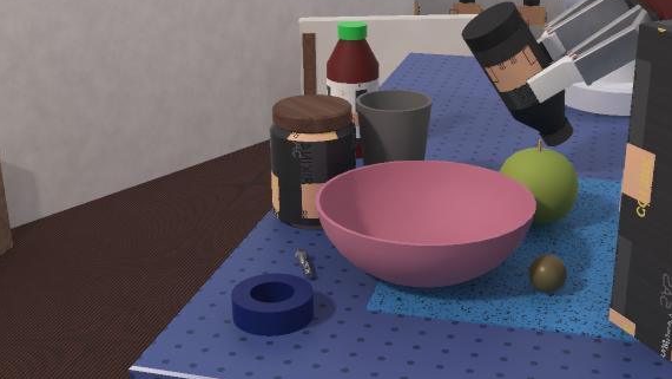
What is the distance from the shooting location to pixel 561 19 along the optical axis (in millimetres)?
927

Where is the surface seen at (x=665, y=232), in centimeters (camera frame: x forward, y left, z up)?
(61.3, -21.1, -2.7)

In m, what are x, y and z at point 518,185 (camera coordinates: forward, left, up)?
(0.772, -0.146, 0.003)

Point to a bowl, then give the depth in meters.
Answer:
(425,216), 0.818 meters

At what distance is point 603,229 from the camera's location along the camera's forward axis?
0.826 metres

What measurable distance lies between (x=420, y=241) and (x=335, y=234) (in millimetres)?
116

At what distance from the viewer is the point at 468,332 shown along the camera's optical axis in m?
0.674

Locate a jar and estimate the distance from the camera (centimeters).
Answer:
[308,154], 80.6 centimeters

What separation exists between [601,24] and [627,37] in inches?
3.47

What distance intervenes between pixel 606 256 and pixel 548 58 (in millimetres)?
232

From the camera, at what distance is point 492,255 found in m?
0.690

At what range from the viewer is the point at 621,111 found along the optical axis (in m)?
1.109

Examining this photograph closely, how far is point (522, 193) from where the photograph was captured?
0.764 m

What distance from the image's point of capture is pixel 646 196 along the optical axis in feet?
2.047

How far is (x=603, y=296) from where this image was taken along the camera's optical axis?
2.346 feet
